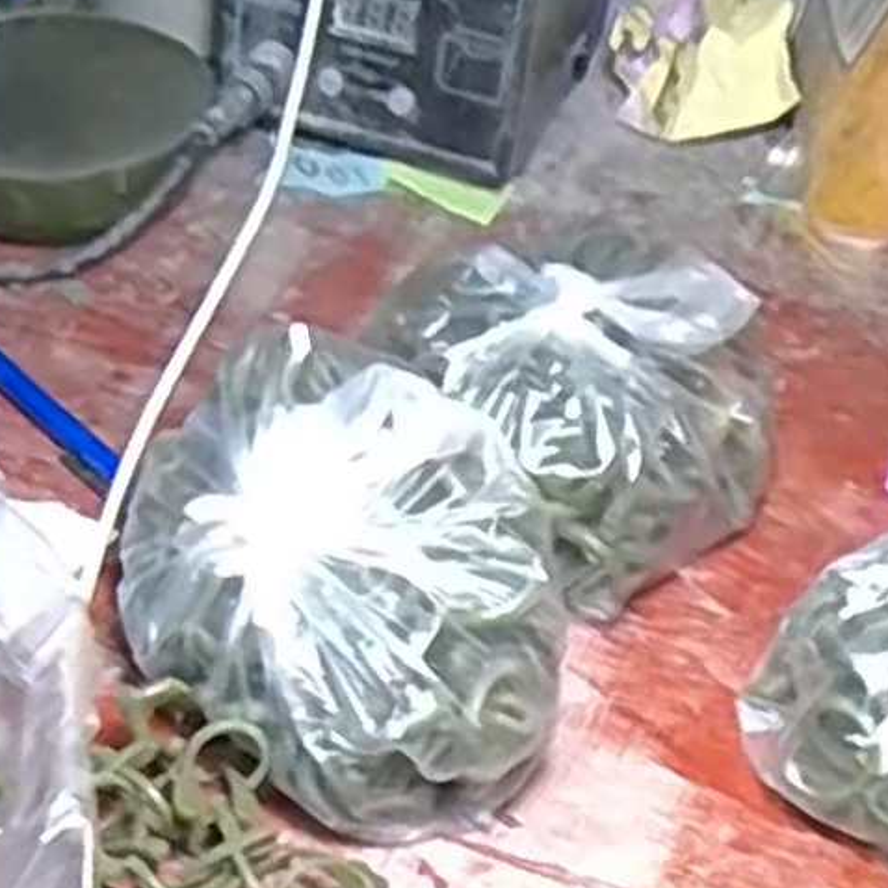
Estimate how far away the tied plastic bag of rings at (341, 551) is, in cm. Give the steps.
Opposite edges: (158, 440), (540, 763)
True span: about 12.6 cm
Apparent span = sqrt((540 - 158)^2 + (763 - 440)^2) = 500 px
Focal length: about 1420 px
Distance = focal length * true span / apparent span = 1420 * 12.6 / 500 = 35.8 cm
